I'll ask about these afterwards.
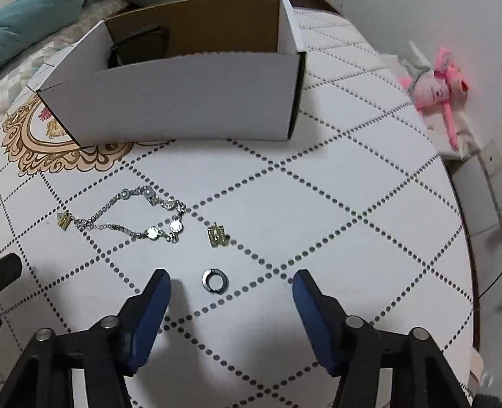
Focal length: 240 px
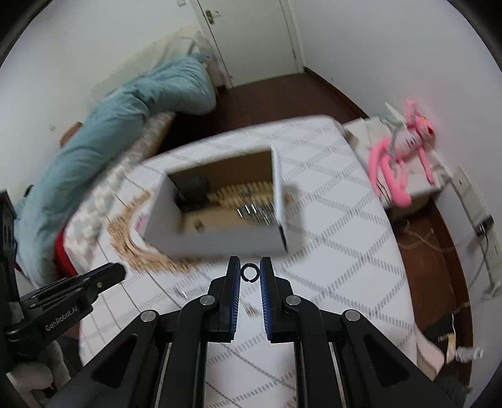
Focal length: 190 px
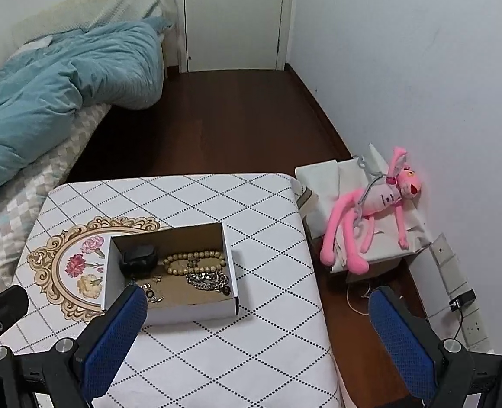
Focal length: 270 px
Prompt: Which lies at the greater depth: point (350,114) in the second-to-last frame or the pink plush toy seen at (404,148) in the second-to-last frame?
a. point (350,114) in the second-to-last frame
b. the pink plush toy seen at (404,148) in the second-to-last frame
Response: a

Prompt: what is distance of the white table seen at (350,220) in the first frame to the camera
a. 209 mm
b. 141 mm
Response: b

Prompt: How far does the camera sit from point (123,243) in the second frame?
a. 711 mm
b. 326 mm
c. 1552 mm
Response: b

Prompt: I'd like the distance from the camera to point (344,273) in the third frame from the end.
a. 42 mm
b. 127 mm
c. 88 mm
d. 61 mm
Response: b

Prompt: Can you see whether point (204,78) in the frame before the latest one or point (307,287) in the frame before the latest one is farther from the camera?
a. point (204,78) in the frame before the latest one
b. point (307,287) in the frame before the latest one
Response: a

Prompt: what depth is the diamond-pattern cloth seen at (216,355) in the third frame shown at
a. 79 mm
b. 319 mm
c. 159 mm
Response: b

